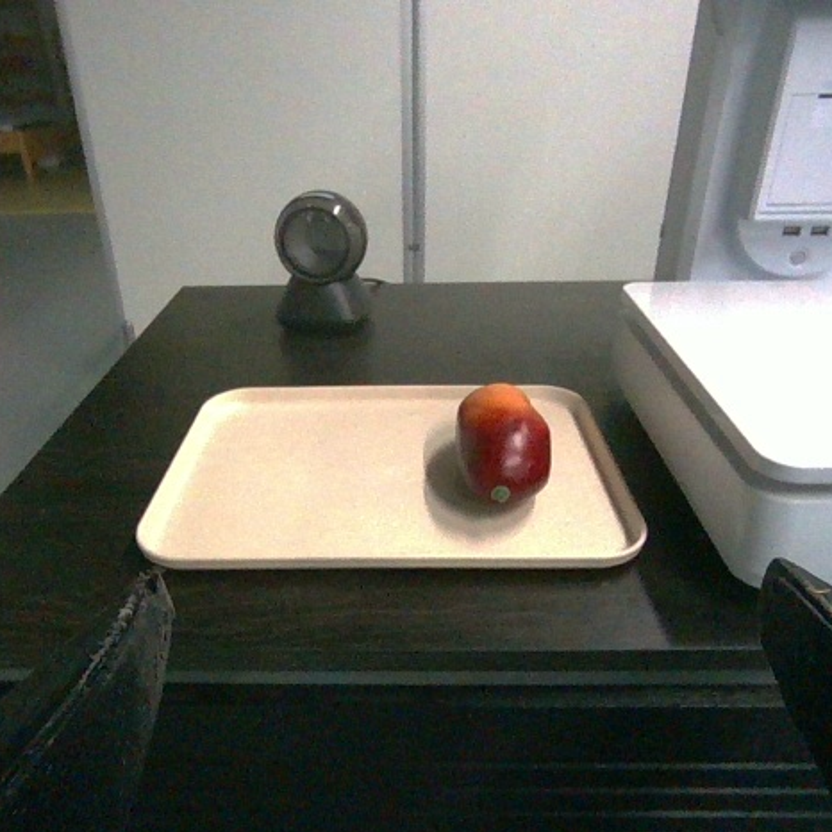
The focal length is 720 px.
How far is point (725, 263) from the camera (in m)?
0.64
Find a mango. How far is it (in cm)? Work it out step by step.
Position in the image: (502, 441)
Endpoints: (457, 444), (550, 444)
Span in pixels = 550 - 457 = 93 px
Physical span ≈ 5.7 cm
Depth = focal length · physical span / span in pixels = 720 · 5.7 / 93 = 44.1 cm
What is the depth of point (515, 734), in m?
0.37
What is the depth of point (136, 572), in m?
0.42
